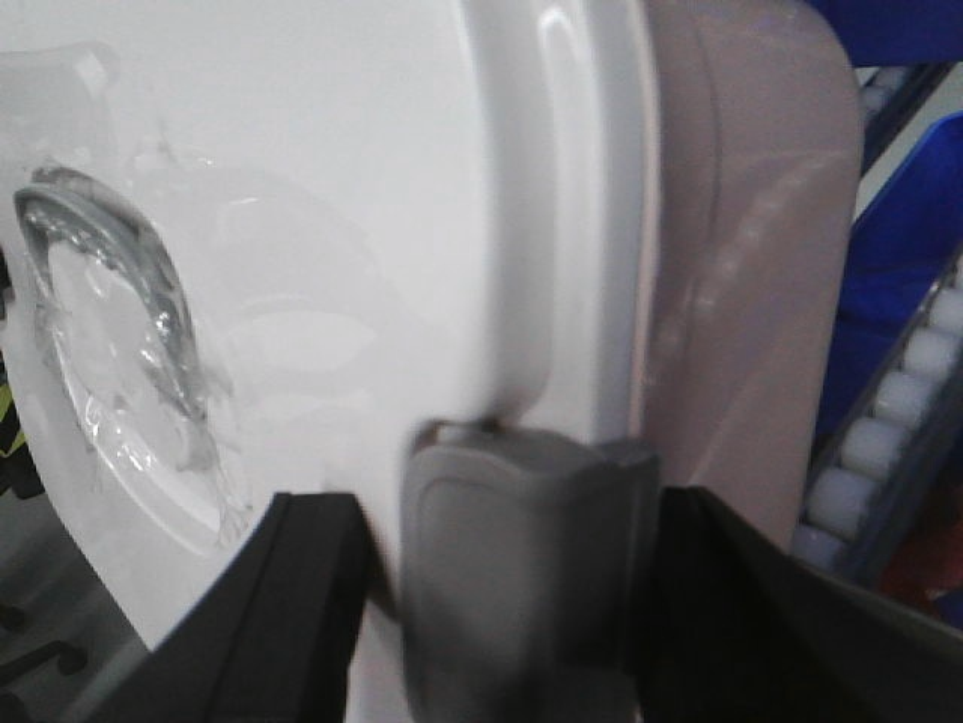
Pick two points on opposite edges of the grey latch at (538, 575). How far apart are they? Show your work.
Actual size ≈ 3.1 cm
Endpoints: (404, 575), (641, 575)
Size in pixels = 641 - 404 = 237 px
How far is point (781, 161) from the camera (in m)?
0.113
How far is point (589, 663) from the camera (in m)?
0.095
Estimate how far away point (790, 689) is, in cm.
7.3
